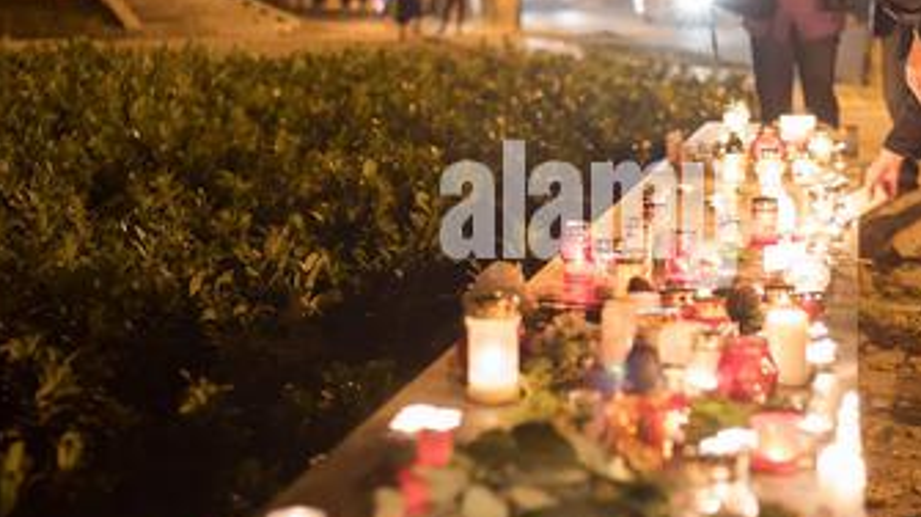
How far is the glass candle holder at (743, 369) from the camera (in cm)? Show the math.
Opposite edges: (747, 334), (747, 402)
Real size ~ 16.8 cm
Size in the image = 402 - 334 = 68 px
Focal length ~ 1740 px
Depth = focal length * real size / size in the image = 1740 * 16.8 / 68 = 429.9 cm
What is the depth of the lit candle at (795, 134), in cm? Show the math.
Opposite edges: (777, 127), (817, 127)
Real size ~ 19.1 cm
Size in the image = 817 - 777 = 40 px
Depth = focal length * real size / size in the image = 1740 * 19.1 / 40 = 830.9 cm
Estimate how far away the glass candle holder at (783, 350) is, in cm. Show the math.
Opposite edges: (786, 306), (787, 386)
Real size ~ 21.3 cm
Size in the image = sqrt((787 - 786)**2 + (386 - 306)**2) = 80 px
Depth = focal length * real size / size in the image = 1740 * 21.3 / 80 = 463.3 cm
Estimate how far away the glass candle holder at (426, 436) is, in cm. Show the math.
Opposite edges: (389, 425), (461, 425)
Real size ~ 16.5 cm
Size in the image = 461 - 389 = 72 px
Depth = focal length * real size / size in the image = 1740 * 16.5 / 72 = 398.8 cm
